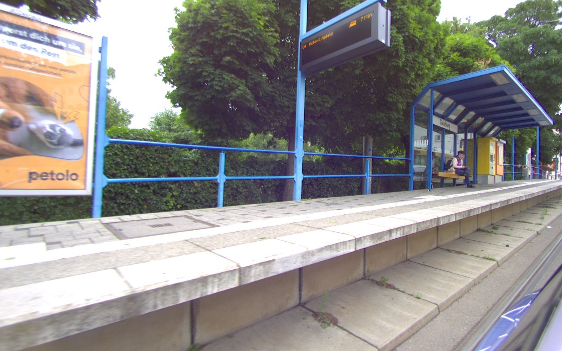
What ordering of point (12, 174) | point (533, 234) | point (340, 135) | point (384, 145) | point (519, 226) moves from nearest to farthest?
point (12, 174)
point (533, 234)
point (519, 226)
point (340, 135)
point (384, 145)

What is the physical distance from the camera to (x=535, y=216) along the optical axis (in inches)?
349

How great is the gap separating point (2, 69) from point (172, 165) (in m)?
3.93

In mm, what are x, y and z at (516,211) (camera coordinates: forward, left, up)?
(9345, -7702, -1221)

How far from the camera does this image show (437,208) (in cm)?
413

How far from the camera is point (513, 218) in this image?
842cm

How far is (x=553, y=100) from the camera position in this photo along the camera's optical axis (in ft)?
72.6

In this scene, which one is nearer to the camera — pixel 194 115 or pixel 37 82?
pixel 37 82

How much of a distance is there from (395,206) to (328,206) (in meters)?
1.00

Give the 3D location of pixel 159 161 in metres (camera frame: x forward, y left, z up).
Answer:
(6.56, 2.66, 0.23)

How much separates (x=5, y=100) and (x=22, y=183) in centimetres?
81

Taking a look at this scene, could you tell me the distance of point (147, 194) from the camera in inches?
250

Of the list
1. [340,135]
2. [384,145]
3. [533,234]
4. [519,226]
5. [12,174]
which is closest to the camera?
[12,174]

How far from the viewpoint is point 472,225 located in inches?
260

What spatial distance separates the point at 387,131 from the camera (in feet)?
30.3

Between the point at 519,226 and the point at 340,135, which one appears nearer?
the point at 519,226

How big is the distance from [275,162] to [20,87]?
693 cm

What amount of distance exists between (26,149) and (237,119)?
4.40 metres

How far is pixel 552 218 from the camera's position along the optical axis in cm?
839

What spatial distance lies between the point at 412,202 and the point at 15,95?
5.49 metres

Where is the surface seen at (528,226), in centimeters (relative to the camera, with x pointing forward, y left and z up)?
(733, -634, -131)

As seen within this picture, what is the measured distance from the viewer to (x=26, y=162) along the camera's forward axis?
3.02m

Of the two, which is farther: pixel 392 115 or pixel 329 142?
pixel 329 142
